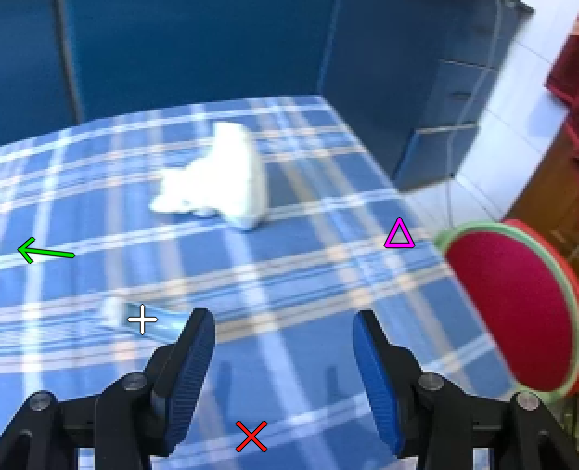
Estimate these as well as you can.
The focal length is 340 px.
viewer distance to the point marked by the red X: 6.0 in
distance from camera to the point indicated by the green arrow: 7.8 in
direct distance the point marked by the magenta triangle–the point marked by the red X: 7.3 in
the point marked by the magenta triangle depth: 10.2 in
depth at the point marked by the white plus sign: 7.3 in
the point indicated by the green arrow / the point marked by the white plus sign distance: 4.9 in
